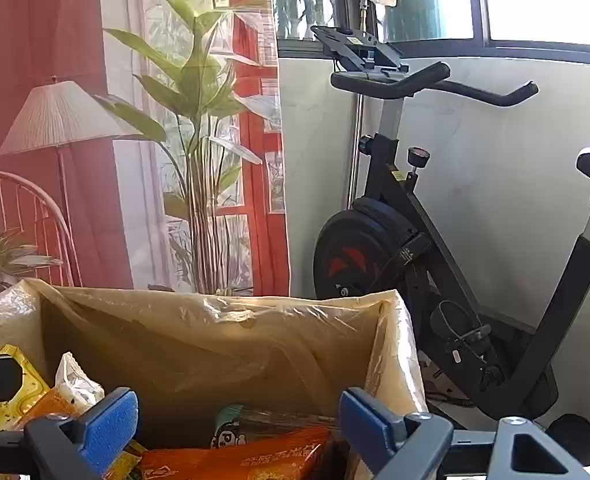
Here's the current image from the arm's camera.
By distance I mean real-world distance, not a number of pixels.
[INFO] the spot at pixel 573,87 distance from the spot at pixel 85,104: 1.078 meters
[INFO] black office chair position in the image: not found
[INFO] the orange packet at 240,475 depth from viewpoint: 0.221 meters
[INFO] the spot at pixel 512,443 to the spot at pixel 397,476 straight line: 0.028 meters
